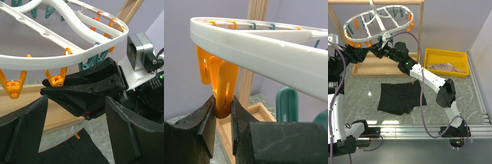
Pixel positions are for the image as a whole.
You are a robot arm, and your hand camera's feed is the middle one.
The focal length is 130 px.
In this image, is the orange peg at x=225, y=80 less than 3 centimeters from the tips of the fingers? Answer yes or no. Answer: No.
